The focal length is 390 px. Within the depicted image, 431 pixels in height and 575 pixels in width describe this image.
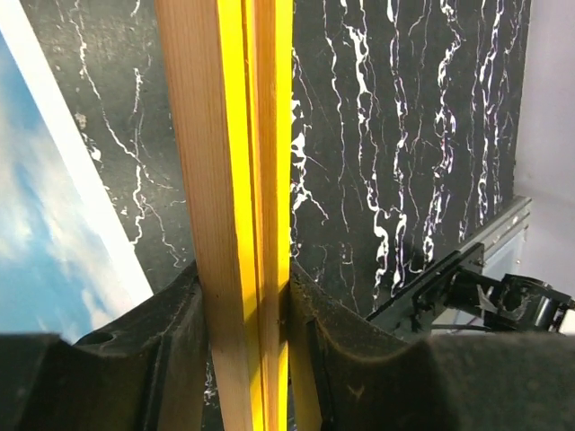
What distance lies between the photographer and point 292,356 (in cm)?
13.2

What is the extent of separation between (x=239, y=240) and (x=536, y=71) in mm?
767

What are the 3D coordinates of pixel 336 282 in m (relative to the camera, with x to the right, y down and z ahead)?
(0.053, 0.074, 0.433)

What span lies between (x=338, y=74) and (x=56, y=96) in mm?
243

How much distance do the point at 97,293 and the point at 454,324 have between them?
59.8 centimetres

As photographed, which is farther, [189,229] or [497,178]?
[497,178]

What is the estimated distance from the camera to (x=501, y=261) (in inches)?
30.30

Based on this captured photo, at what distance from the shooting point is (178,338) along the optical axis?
0.276 feet

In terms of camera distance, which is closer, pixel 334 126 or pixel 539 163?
pixel 334 126

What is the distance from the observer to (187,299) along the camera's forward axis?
99 millimetres

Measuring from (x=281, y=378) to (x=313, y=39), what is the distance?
287 millimetres

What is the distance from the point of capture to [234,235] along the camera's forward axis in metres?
0.10

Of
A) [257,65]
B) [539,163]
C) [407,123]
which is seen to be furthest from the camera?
[539,163]

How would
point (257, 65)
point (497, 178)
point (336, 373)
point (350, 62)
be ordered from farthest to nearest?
1. point (497, 178)
2. point (350, 62)
3. point (257, 65)
4. point (336, 373)

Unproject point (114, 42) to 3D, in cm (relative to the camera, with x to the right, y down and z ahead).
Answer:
(-10.5, -10.5, 22.7)

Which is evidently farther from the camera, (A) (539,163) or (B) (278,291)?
(A) (539,163)

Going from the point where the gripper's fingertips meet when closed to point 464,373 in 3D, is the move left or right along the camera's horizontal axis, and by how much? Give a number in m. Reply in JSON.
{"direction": "right", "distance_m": 0.030}

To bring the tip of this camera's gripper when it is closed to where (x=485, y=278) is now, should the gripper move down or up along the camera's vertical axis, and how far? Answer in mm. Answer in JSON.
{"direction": "down", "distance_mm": 73}

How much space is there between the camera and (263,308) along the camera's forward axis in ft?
0.40

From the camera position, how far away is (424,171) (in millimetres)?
505

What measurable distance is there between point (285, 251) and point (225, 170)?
32 mm

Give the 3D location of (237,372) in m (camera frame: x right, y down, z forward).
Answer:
(-0.017, 0.054, 0.131)

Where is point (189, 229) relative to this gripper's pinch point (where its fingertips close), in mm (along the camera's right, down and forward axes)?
(-60, -9, 143)

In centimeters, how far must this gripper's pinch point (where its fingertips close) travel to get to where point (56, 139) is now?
14.9

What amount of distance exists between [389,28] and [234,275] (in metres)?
0.37

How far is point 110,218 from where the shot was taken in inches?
9.60

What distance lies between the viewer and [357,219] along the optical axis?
433 mm
